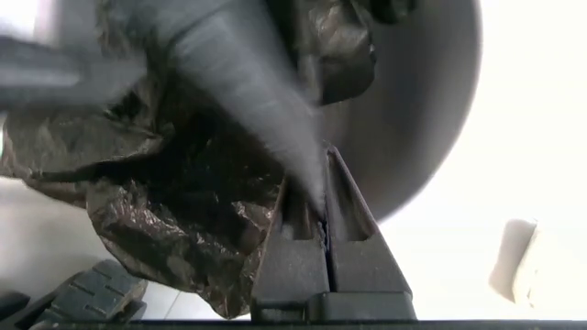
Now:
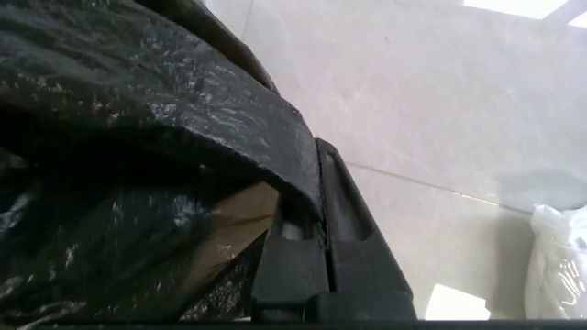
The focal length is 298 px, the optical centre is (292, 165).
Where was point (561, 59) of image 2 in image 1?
out of view
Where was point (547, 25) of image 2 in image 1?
out of view
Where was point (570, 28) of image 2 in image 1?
out of view
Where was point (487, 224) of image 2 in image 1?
[508, 220]
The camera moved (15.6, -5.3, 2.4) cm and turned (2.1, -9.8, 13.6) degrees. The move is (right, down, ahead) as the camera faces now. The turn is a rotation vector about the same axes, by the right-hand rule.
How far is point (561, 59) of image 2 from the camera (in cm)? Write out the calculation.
In image 1: out of view, so can't triangulate
Depth by eye ~ 30.1 cm
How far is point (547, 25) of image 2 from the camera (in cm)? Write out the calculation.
In image 1: out of view, so can't triangulate
Depth by eye ~ 30.4 cm
